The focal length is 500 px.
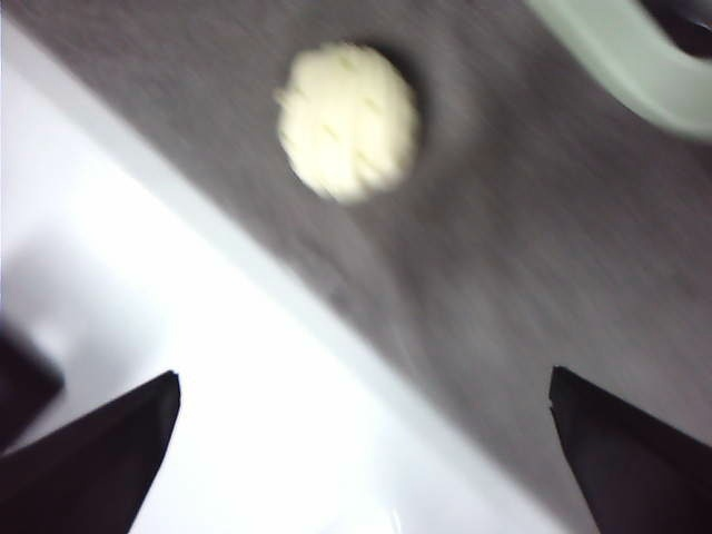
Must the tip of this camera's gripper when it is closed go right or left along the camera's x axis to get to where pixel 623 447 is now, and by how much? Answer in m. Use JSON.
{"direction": "right", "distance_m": 0.046}

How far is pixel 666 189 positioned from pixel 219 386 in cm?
23.6

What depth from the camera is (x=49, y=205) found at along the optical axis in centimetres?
24.3

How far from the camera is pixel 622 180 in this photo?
0.735 feet

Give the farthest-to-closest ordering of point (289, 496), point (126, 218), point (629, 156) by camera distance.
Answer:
point (289, 496), point (126, 218), point (629, 156)

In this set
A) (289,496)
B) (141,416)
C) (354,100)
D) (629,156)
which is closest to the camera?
(141,416)

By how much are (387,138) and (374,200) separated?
4.4 centimetres

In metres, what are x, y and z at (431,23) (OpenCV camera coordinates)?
(0.028, -0.101, 0.211)

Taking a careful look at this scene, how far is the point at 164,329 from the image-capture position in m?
0.259

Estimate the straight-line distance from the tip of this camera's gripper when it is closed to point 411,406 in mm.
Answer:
148

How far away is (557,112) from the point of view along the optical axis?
0.714 ft

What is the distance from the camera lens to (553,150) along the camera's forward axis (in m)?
0.222

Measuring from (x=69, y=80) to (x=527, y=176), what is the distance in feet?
0.689

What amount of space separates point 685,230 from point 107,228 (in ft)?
0.888

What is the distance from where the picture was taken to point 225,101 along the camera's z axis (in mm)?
224

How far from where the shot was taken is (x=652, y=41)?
0.159 metres

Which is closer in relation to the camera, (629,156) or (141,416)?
(141,416)

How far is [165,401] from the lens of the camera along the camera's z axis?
0.377ft

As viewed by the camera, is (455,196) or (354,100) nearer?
(354,100)

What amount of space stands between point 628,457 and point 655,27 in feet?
0.443

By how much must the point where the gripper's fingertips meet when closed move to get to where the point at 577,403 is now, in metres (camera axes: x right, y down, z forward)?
(0.044, 0.000, -0.016)

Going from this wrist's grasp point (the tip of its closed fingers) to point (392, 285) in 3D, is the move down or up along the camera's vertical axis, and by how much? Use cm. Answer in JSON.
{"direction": "up", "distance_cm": 2.0}

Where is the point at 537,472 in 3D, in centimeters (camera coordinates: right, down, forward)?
(9.2, 11.0, 26.8)

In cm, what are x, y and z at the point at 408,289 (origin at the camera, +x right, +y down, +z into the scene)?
(2.1, 1.2, 24.5)

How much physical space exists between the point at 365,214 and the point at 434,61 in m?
0.072

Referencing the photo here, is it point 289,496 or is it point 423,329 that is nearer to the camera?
point 423,329

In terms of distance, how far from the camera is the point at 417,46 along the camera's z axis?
21.4 cm
